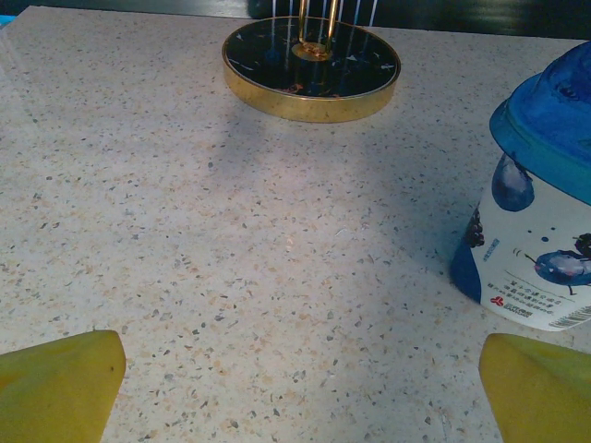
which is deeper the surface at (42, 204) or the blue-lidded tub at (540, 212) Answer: It's the surface at (42, 204).
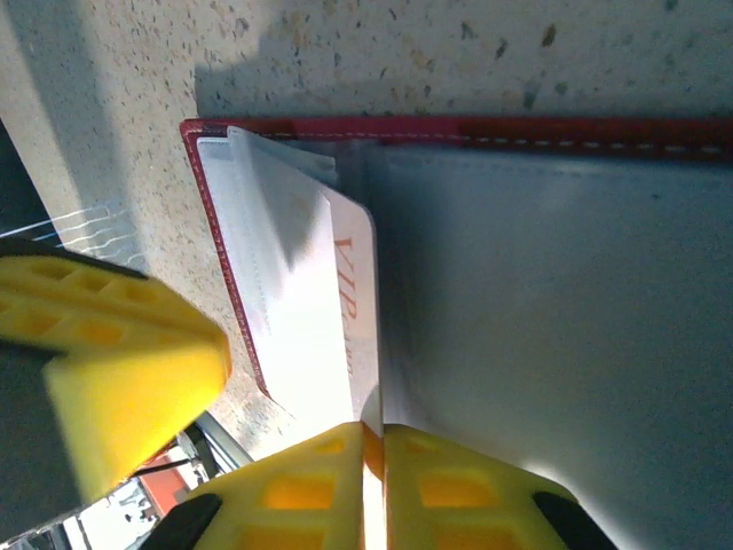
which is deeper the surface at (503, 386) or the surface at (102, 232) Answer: It's the surface at (102, 232).
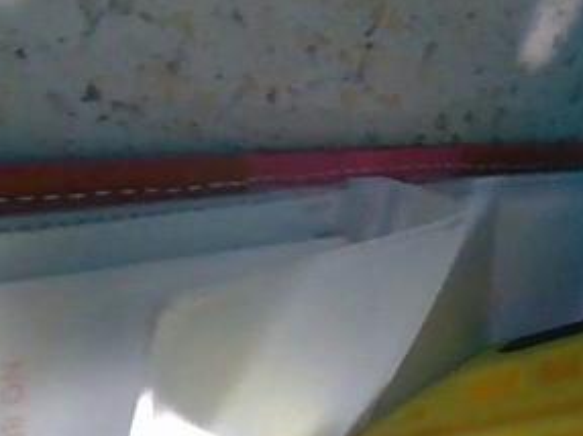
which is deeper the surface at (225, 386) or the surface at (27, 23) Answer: It's the surface at (225, 386).
